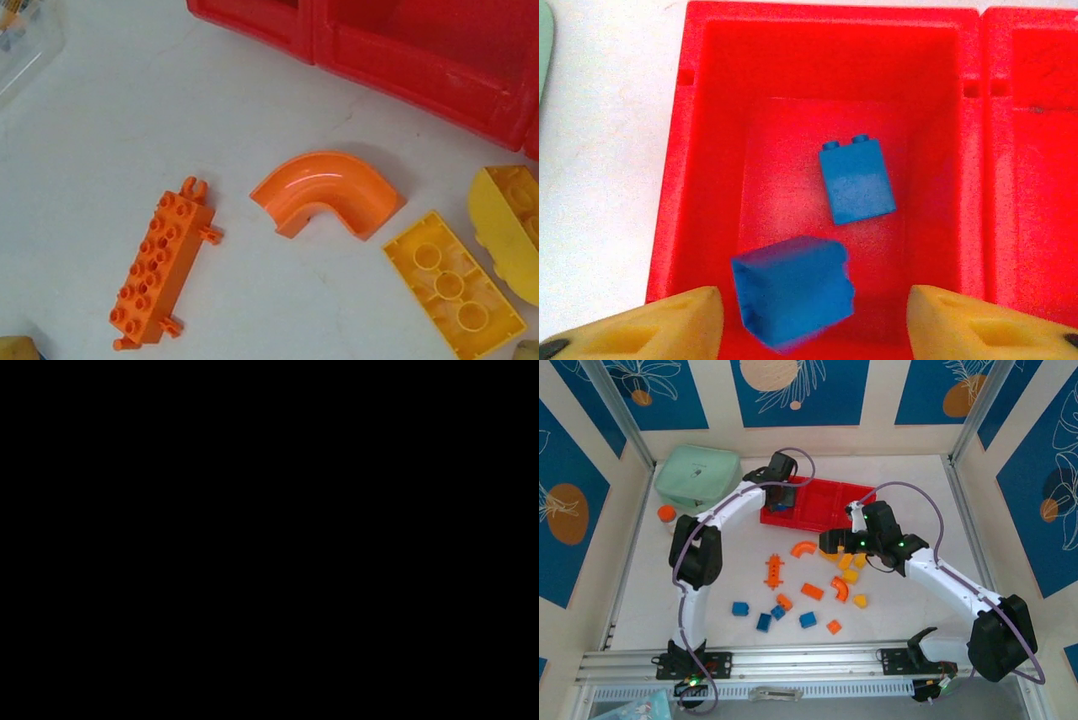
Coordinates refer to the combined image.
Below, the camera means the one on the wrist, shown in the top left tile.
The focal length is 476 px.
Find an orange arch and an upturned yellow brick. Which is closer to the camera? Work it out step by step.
Orange arch: pixel (324, 190), depth ≈ 26.5 cm
Upturned yellow brick: pixel (451, 285), depth ≈ 21.2 cm
Comparison: 21.2 < 26.5
Closer to the camera: upturned yellow brick
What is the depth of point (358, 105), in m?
0.283
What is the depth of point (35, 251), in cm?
40.1
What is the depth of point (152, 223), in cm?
31.2
